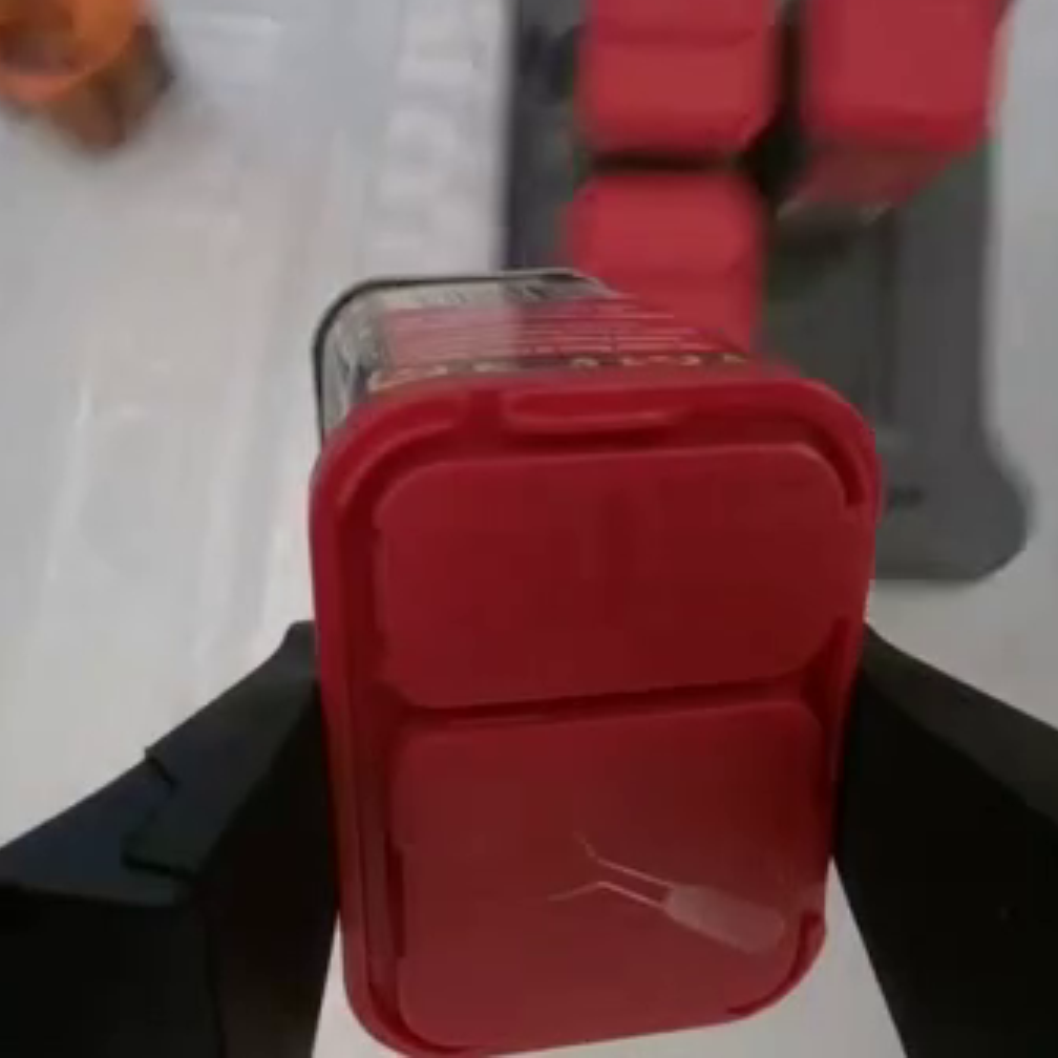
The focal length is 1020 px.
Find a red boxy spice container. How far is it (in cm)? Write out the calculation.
Pixel: (590, 710)
Endpoints: (319, 664), (854, 664)
Span in pixels = 854 - 319 = 535 px
Real span ≈ 4.6 cm
Distance = focal length · real span / span in pixels = 1020 · 4.6 / 535 = 8.8 cm
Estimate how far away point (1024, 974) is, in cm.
6.8
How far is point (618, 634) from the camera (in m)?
0.085
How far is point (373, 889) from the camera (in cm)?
9.0
